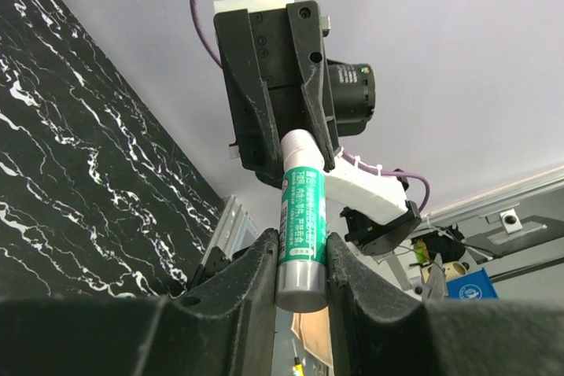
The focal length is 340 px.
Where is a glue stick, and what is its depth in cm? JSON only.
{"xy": [302, 270], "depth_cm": 11.8}
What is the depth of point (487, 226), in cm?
98.4
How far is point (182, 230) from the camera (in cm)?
70.7
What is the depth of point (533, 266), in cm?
283.0
